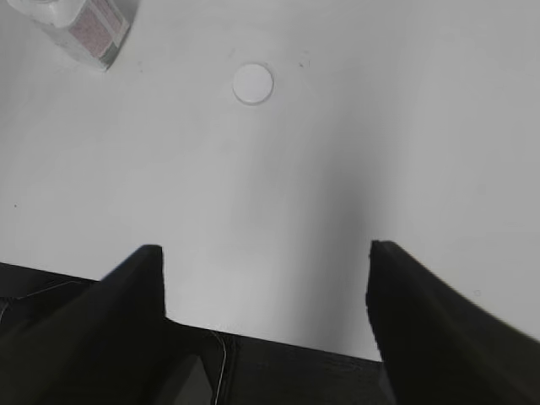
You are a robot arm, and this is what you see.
Distance and direction, both horizontal and vertical, from the gripper's aim to the bottle, in inches? Use signs: + is right and down.
=> (-5.6, -1.9)
How far left or right should I steer the arm to line up with the cap, in inches? Count right as positive.
=> -0.4
Report the distance the bottle lies ahead of the fingertips along the gripper's heading. (Unit: inches)
=> 10.3
How far is the cap in front of your fingers, counting only the gripper's forward direction, in inches?
=> 12.2
